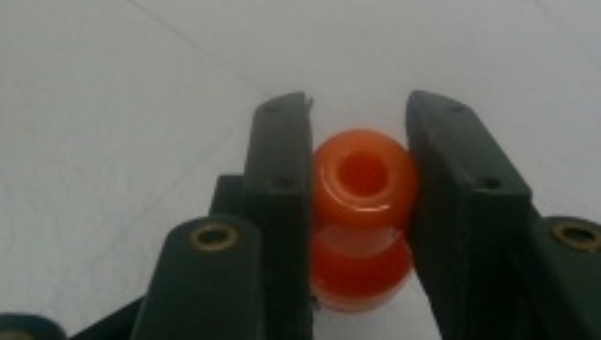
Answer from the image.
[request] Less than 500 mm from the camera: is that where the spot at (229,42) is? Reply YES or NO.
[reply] YES
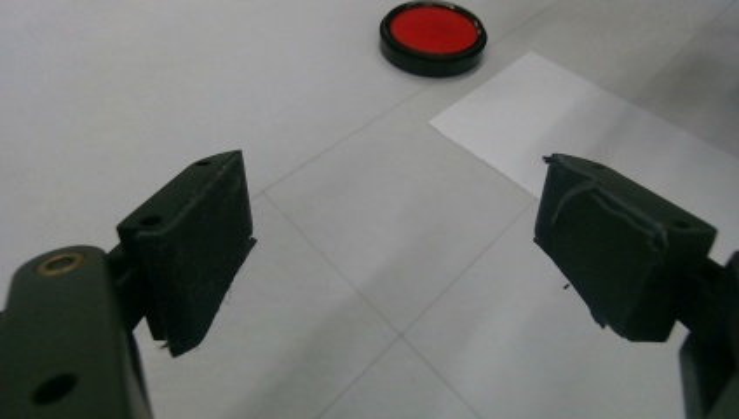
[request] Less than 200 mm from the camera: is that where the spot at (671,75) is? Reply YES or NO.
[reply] NO
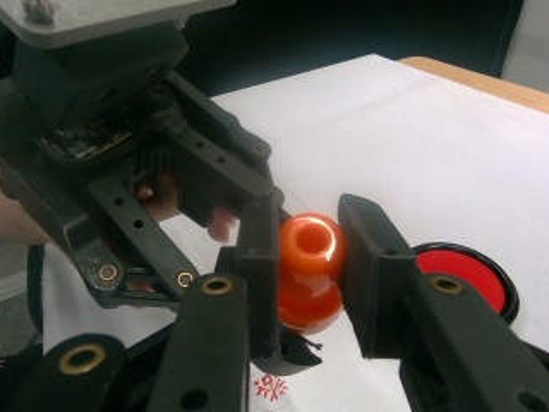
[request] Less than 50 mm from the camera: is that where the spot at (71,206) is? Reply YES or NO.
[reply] NO
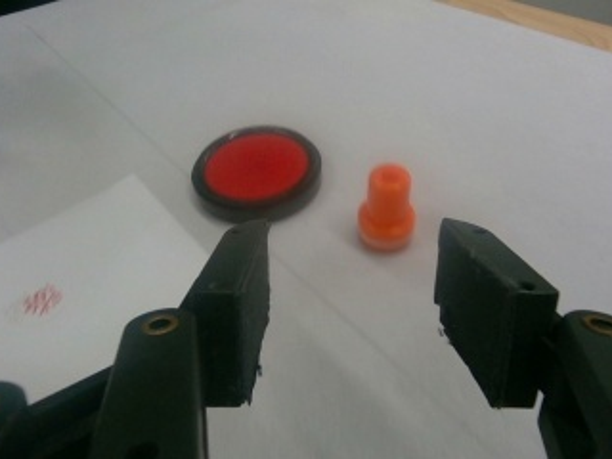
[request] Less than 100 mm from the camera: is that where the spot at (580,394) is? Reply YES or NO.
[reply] YES
